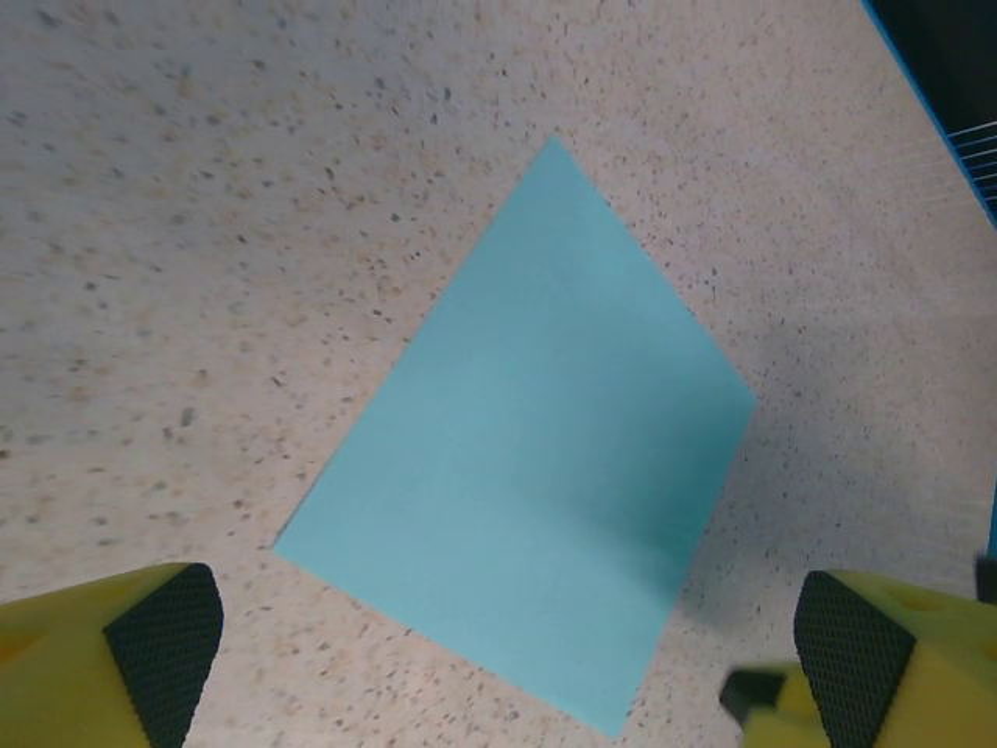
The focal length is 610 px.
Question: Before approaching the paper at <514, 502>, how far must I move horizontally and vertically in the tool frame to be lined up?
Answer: Right 0.3 cm, down 8.1 cm

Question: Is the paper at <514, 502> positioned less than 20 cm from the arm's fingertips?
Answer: Yes

